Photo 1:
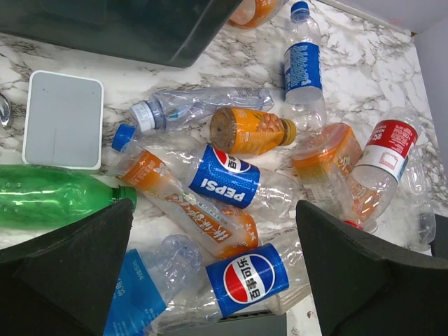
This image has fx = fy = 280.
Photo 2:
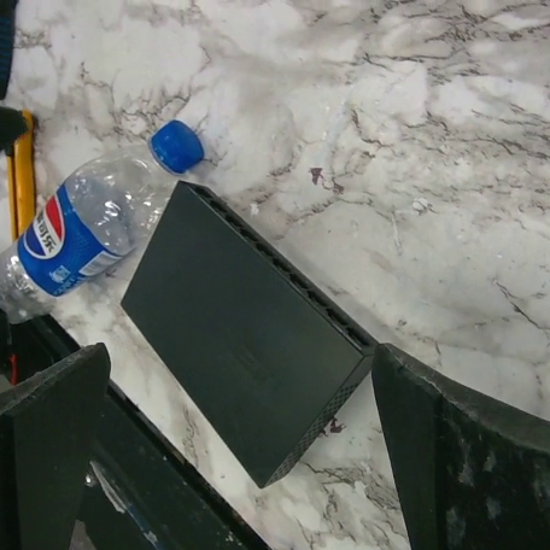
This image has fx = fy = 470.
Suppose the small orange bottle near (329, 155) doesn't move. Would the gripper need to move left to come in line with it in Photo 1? Nope.
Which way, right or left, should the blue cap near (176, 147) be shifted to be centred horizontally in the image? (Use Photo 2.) right
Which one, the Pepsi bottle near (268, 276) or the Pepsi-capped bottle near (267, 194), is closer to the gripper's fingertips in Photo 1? Pepsi bottle
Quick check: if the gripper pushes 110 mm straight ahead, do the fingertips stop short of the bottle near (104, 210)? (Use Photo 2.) Yep.
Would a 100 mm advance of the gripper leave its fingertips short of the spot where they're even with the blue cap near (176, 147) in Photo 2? Yep.
